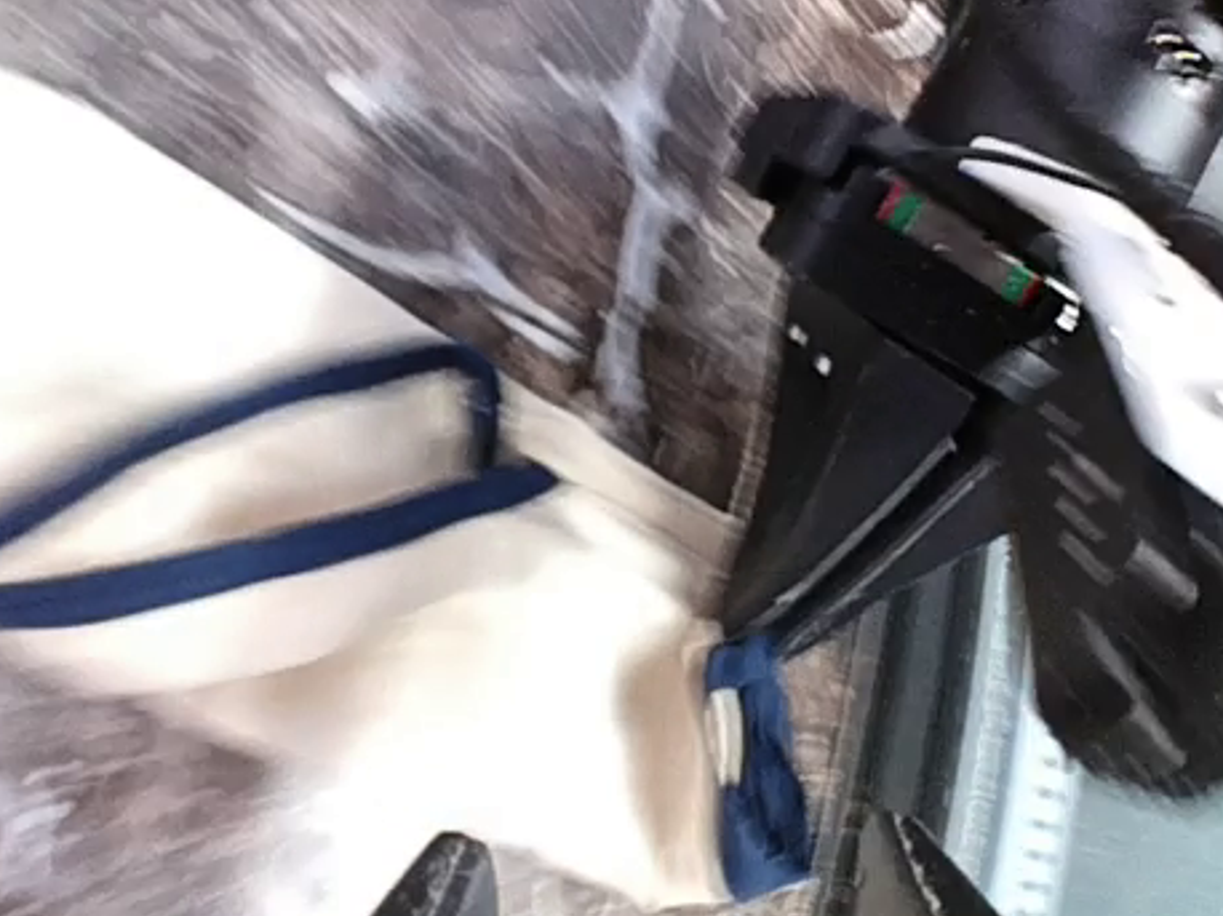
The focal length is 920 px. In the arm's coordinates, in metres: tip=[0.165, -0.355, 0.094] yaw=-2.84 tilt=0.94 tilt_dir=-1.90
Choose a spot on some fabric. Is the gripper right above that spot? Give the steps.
Fabric: at (108, 380)
Spot straight below the gripper: (401, 779)
Gap right in the image ≈ -0.059 m
Gap up in the image ≈ 0.066 m
Image right, in the arm's axes = (cos(yaw), sin(yaw)) = (cos(-2.84), sin(-2.84)) = (-0.955, -0.297)
Image up, in the arm's axes = (-sin(yaw), cos(yaw)) = (0.297, -0.955)
Move = gap right × image right + gap up × image up = -0.059 × (-0.955, -0.297) + 0.066 × (0.297, -0.955) = (0.076, -0.046) m
Goal = tip + move = (0.165, -0.355) + (0.076, -0.046) = (0.241, -0.401) m
Length of the move = √(0.076² + (-0.046)²) = 0.089 m
Lined up (within 0.02 m)? 0.089 ≥ 0.02, so no
